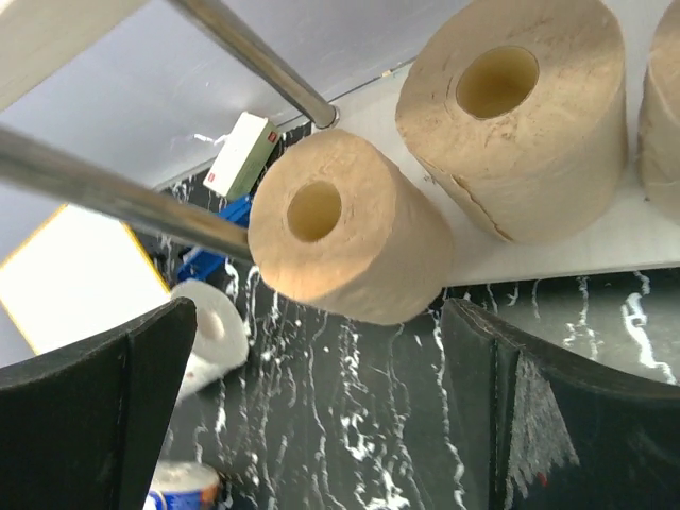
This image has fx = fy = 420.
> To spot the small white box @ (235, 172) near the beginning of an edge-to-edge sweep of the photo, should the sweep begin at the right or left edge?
left
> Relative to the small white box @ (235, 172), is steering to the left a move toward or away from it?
toward
